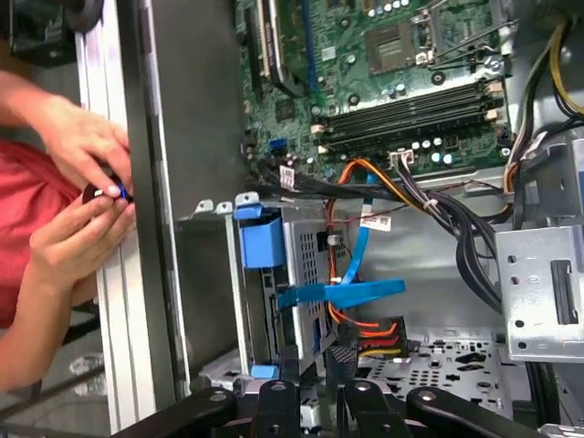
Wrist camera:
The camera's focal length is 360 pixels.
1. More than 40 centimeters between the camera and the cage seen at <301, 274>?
no
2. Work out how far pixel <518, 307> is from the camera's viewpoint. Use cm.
approx. 17 centimeters
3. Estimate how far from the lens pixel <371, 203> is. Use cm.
approx. 30 centimeters
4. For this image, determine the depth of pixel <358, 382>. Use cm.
approx. 12 centimeters
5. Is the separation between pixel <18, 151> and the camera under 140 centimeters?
yes
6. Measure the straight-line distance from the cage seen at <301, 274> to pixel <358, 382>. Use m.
approx. 0.13 meters
